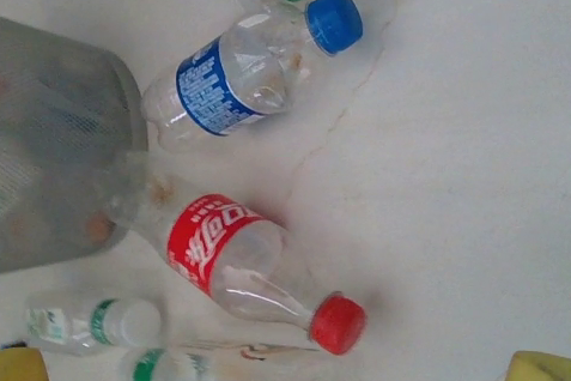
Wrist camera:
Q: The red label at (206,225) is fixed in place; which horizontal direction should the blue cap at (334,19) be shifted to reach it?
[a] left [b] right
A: a
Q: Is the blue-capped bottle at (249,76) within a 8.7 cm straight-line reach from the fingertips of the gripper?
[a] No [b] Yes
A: a
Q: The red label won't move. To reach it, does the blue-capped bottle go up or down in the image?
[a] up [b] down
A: b
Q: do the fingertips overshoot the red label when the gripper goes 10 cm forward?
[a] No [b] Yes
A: a
